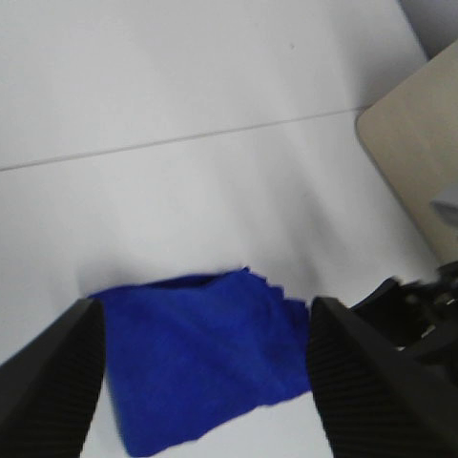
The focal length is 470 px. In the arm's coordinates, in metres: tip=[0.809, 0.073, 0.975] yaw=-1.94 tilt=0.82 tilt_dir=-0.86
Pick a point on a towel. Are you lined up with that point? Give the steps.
Towel: at (208, 359)
Going straight down, the gripper lands at: (35, 357)
Gap right in the picture ≈ 0.114 m
Gap up in the picture ≈ -0.001 m
Picture right, in the arm's axes = (cos(yaw), sin(yaw)) = (cos(-1.94), sin(-1.94)) = (-0.361, -0.933)
Picture up, in the arm's axes = (-sin(yaw), cos(yaw)) = (0.933, -0.361)
Move = gap right × picture right + gap up × picture up = 0.114 × (-0.361, -0.933) + (-0.001) × (0.933, -0.361) = (-0.042, -0.106) m
Goal = tip + move = (0.809, 0.073) + (-0.042, -0.106) = (0.767, -0.033) m
Length of the move = √((-0.042)² + (-0.106)²) = 0.114 m
Lined up (within 0.02 m)? 0.114 ≥ 0.02, so no
